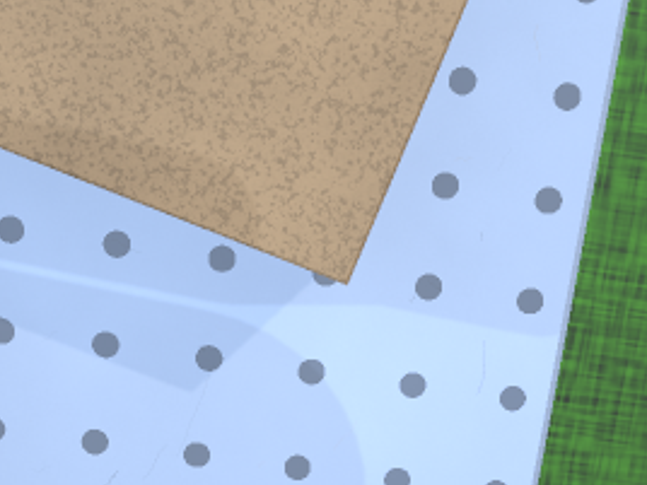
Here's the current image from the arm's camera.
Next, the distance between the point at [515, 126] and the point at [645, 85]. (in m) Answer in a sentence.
The distance separating the point at [515, 126] and the point at [645, 85] is roughly 0.657 m.

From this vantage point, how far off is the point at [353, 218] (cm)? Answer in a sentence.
The camera sees the point at [353, 218] at a depth of 24.0 cm.

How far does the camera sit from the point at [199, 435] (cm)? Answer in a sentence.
The point at [199, 435] lies at roughly 28.8 cm from the camera.

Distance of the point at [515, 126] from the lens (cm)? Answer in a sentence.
The camera is separated from the point at [515, 126] by 27.2 cm.

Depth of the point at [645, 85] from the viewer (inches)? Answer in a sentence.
Seen from the camera, the point at [645, 85] lies at a depth of 35.0 in.

